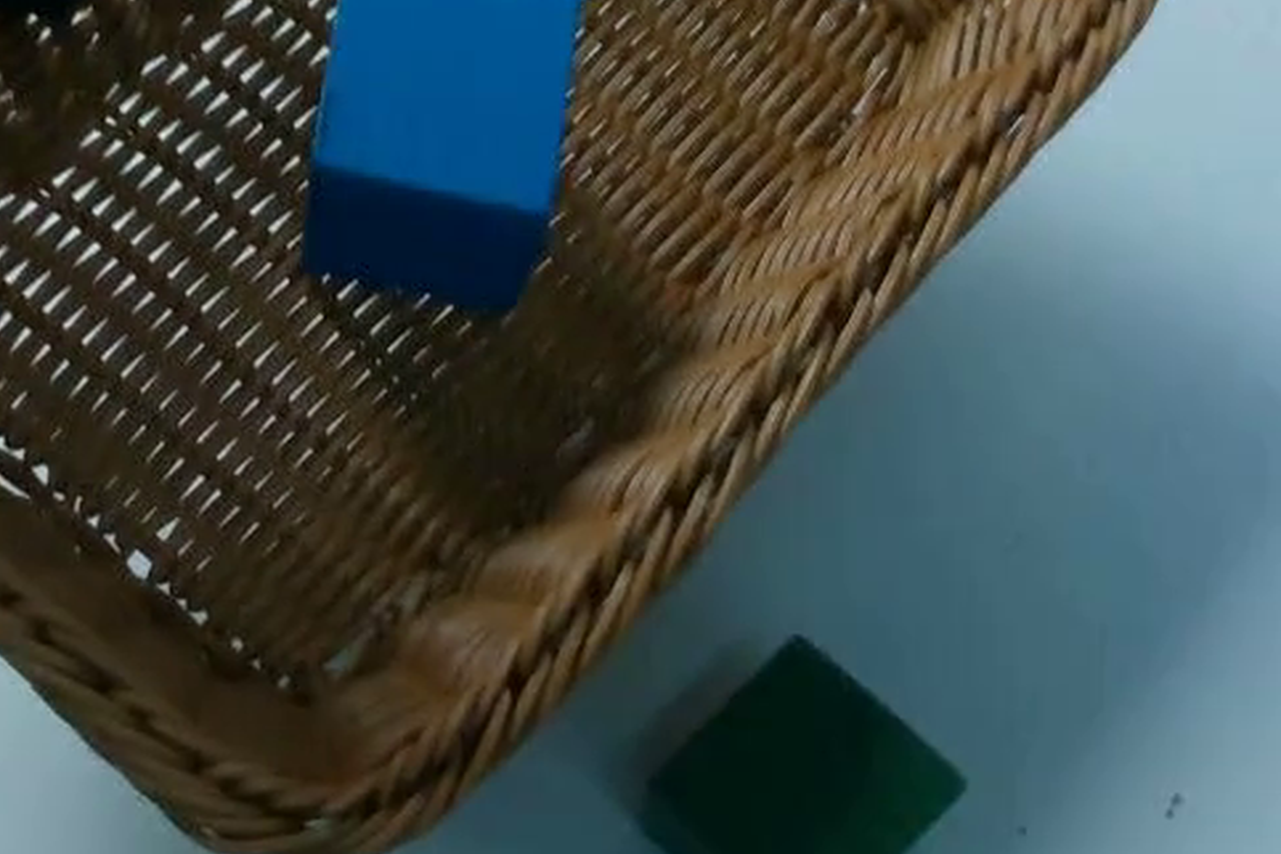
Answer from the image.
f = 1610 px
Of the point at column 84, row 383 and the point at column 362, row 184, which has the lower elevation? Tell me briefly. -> It's the point at column 84, row 383.
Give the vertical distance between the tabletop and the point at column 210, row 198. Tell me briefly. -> It's 0.073 metres up.
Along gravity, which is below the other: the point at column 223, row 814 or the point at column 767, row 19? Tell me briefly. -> It's the point at column 767, row 19.
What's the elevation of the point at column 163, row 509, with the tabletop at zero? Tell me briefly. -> It's 0.060 metres up.
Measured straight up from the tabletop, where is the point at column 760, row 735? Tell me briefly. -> Its height is 0.051 metres.
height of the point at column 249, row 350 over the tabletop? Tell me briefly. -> It's 0.063 metres up.
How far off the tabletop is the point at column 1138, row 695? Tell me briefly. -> Its height is 0.000 metres.
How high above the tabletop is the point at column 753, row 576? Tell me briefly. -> Its height is 0.000 metres.
